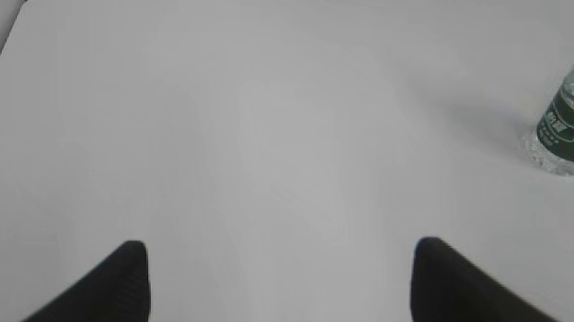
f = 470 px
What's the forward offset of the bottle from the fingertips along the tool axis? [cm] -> Approximately 30.2cm.
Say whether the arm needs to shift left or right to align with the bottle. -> Right.
